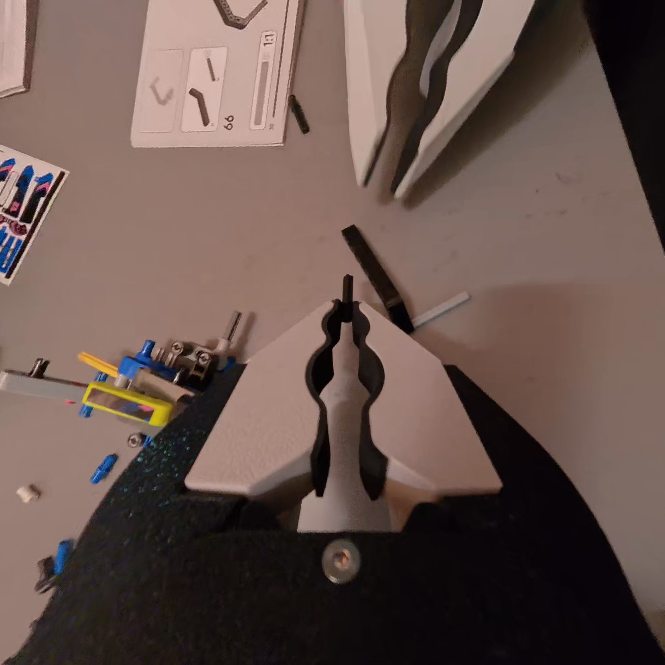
The z-distance from the camera to the open instruction booklet at [217, 58] is 21.3 cm.
When the long black beam at [370, 272] and the sticker sheet at [5, 212] are compared by camera distance, the farther is the sticker sheet.
The direct distance between the long black beam at [370, 272] and pixel [217, 346] works out to 8.7 cm.
The distance from the camera to pixel [117, 57] is 23.6 cm.
Measured from the camera, pixel [481, 450] is 7.0 cm away.
The small black pin at [347, 287] and pixel [159, 460] are 10.4 cm apart.
The camera depth at the pale thin stick at [440, 310] is 15.8 cm.
